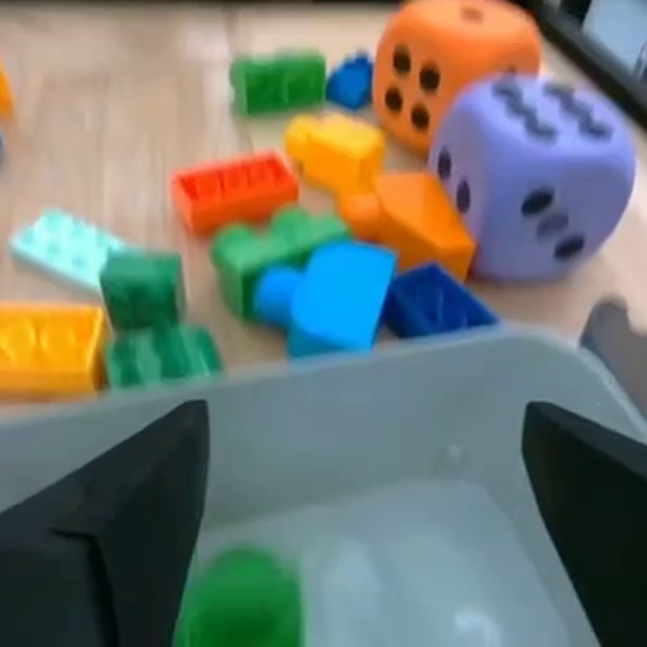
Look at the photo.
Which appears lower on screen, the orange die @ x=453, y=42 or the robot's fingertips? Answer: the robot's fingertips
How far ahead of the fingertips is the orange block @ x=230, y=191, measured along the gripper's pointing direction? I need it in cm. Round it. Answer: 22 cm
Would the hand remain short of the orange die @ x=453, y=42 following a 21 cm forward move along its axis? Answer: yes
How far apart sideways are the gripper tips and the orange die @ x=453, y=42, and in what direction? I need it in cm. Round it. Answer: right: 7 cm
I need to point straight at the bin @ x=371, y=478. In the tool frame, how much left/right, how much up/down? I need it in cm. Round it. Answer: right: 1 cm and down: 7 cm
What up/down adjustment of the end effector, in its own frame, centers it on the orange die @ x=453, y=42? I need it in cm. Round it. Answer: up: 9 cm
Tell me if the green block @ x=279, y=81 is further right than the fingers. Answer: no
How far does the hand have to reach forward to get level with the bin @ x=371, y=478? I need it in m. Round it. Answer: 0.09 m
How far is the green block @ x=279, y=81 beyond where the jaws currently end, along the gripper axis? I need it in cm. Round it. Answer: 34 cm
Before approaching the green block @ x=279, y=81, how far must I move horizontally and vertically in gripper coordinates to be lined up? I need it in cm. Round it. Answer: left: 4 cm and up: 7 cm
